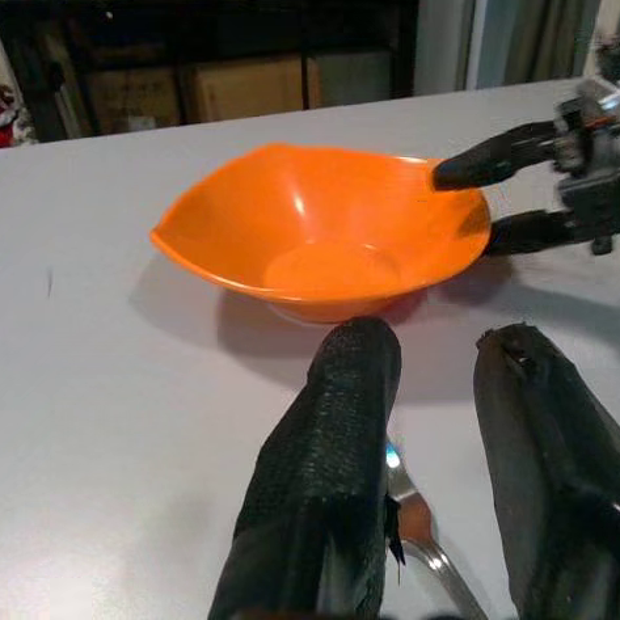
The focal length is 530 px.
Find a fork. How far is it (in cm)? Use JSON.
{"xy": [416, 514], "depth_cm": 20.8}
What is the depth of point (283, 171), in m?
0.365
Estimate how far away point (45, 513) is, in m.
0.206
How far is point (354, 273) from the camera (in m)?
0.341
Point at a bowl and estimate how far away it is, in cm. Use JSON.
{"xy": [325, 233], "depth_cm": 37.0}
